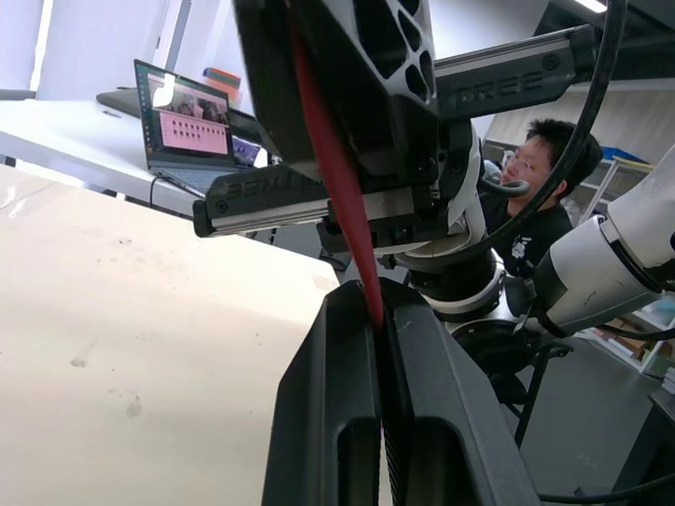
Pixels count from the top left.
the point at (575, 41) camera depth: 10.6 cm.
camera-to-point at (476, 270) distance: 24.9 cm.
viewer distance to the point at (482, 242): 22.6 cm.
the point at (482, 295)/the point at (190, 264) closer to camera: The point at (482, 295).
camera depth of the point at (627, 288): 24.7 cm.
Euclidean distance the point at (476, 270) to the point at (482, 242): 2.8 cm.
the point at (422, 281) observed depth: 25.2 cm.
